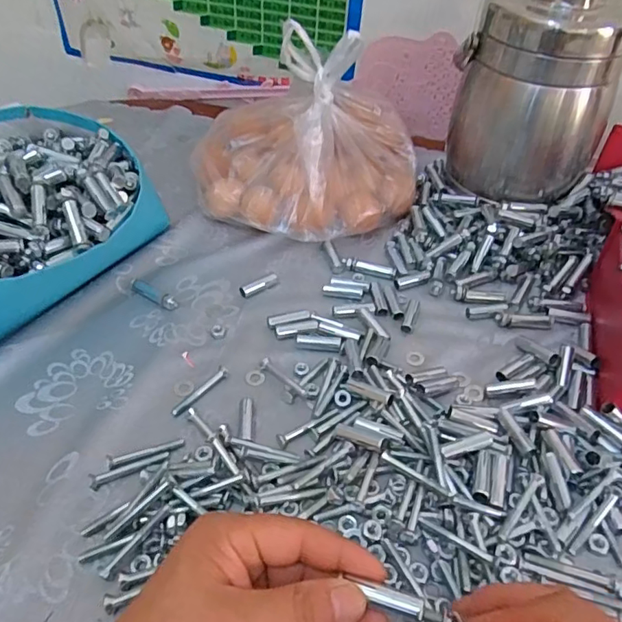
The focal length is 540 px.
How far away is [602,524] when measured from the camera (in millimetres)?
369

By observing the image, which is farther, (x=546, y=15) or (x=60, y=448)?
(x=546, y=15)

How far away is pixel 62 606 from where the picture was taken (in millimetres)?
324

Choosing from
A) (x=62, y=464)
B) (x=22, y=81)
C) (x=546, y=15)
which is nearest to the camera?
(x=62, y=464)

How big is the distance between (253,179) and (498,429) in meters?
0.36

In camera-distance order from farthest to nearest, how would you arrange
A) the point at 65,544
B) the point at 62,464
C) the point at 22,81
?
1. the point at 22,81
2. the point at 62,464
3. the point at 65,544

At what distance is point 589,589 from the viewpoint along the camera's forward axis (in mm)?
336

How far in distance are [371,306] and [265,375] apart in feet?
0.40

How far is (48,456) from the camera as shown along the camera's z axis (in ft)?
1.30

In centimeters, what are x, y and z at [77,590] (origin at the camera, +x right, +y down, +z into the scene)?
(-14.3, 17.1, 33.1)

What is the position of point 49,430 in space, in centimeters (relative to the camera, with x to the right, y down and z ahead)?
(-20.1, 9.1, 41.3)

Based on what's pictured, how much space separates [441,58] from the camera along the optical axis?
71.7 centimetres

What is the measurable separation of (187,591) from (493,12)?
1.846 ft

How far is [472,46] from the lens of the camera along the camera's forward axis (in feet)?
1.84

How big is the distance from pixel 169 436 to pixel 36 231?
0.20 meters

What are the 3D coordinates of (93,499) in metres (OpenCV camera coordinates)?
(-0.151, 0.130, 0.373)

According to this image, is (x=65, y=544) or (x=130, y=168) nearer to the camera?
(x=65, y=544)

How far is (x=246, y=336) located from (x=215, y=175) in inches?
8.29

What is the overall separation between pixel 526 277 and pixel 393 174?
0.18 m

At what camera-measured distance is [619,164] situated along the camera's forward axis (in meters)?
0.63

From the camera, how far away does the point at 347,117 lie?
22.76 inches

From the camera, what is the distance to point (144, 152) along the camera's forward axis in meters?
0.72

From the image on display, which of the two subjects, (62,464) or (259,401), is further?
(259,401)
